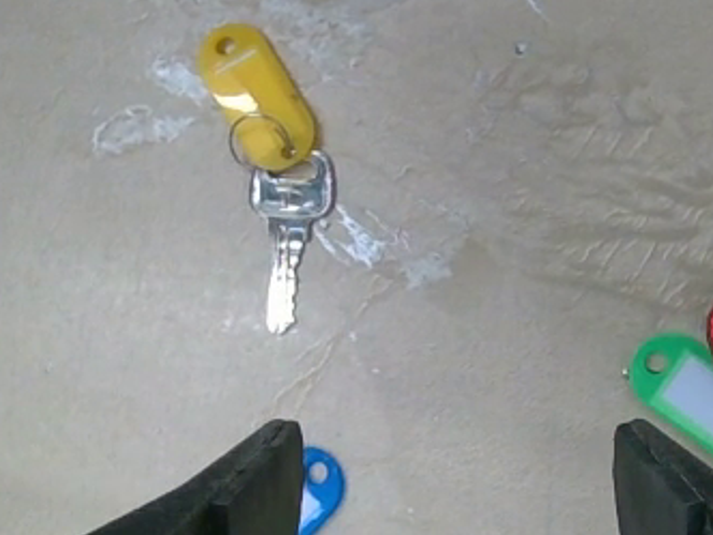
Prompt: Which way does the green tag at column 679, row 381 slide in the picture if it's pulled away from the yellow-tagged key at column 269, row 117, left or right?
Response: right

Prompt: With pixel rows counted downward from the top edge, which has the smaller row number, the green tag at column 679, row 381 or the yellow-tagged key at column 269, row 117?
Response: the yellow-tagged key

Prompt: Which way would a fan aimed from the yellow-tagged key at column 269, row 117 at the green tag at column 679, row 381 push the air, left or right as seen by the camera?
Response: right

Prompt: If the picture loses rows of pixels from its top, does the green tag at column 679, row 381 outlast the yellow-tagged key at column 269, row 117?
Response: yes

